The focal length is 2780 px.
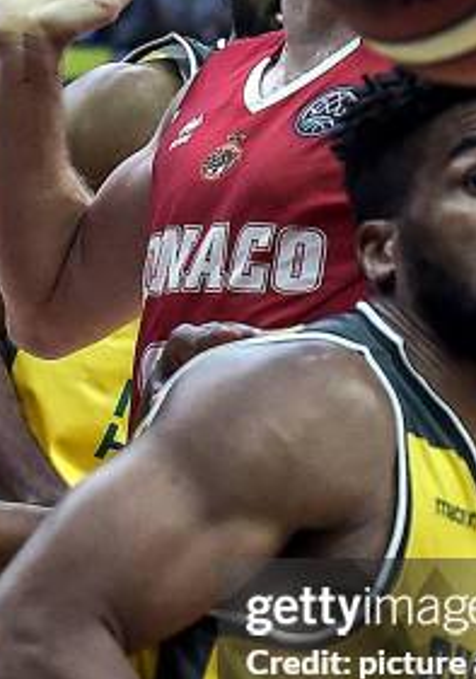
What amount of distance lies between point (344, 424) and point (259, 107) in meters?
0.96

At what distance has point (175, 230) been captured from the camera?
3.49 meters

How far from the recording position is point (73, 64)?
471 inches

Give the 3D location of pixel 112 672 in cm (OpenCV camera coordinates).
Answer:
(-11, 29, 245)

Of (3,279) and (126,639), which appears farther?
(3,279)

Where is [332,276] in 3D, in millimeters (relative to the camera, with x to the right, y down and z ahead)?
(112, -75, 3318)

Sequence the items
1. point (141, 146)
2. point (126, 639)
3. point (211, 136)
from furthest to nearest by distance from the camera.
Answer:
point (141, 146), point (211, 136), point (126, 639)

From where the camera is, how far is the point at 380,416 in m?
2.67

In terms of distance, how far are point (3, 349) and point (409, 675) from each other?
227 cm

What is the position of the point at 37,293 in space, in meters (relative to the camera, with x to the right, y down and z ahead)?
(-0.28, -0.06, 3.85)

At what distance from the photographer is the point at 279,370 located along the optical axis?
2.61 metres

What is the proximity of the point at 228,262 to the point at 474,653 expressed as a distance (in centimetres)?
73

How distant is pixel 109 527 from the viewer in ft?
8.09

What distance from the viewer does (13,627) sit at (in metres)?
2.46

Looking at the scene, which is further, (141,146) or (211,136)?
(141,146)

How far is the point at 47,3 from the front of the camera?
3.63m

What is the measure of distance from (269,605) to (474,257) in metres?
0.41

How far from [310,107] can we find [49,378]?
1625mm

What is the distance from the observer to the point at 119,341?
4.96m

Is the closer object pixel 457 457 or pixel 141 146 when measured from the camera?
pixel 457 457

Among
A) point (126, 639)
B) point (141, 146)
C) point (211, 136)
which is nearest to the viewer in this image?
point (126, 639)

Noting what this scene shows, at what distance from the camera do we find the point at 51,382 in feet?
16.3

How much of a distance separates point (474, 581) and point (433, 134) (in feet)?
1.52
